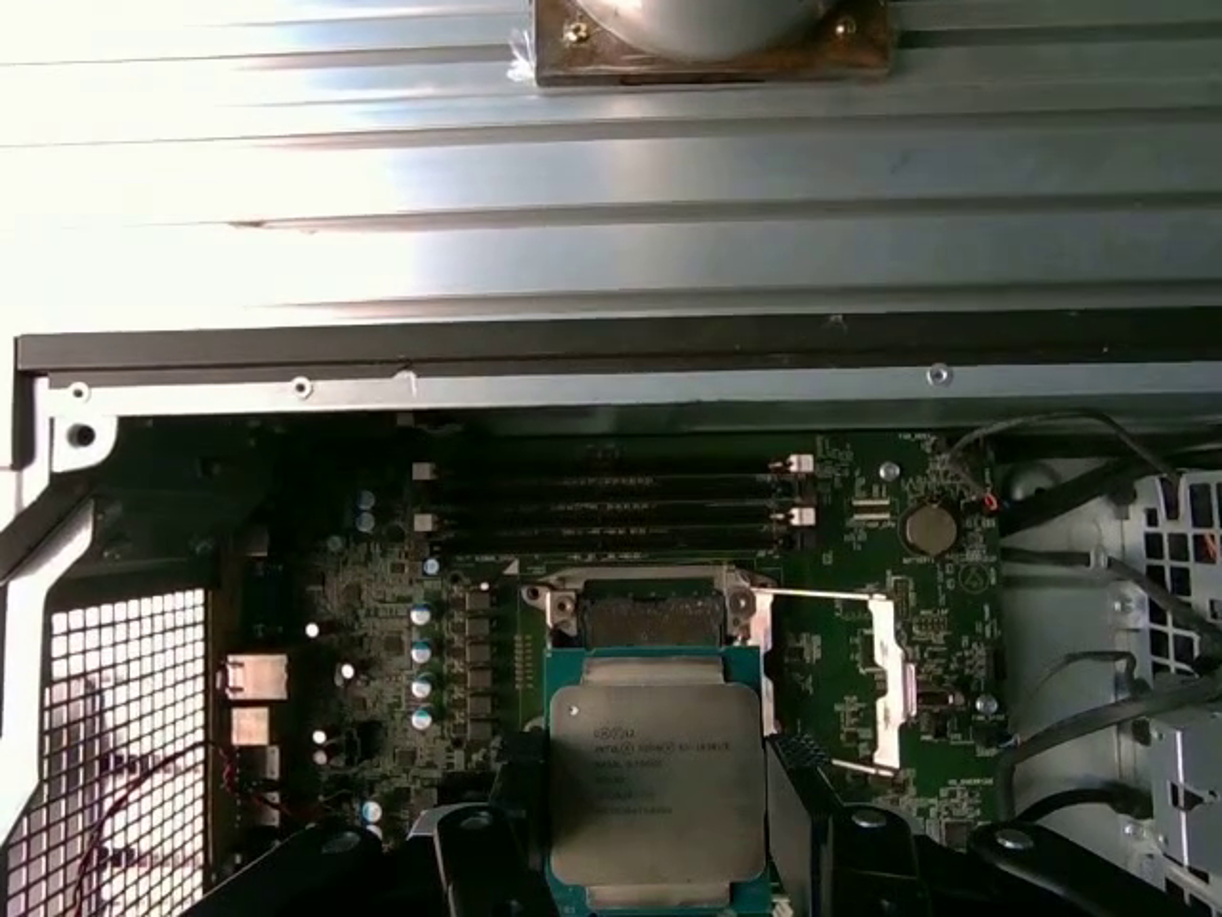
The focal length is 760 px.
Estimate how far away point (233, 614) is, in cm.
29.0
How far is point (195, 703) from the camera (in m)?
0.268
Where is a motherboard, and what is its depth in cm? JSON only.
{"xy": [461, 558], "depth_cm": 31.0}
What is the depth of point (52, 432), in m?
0.168
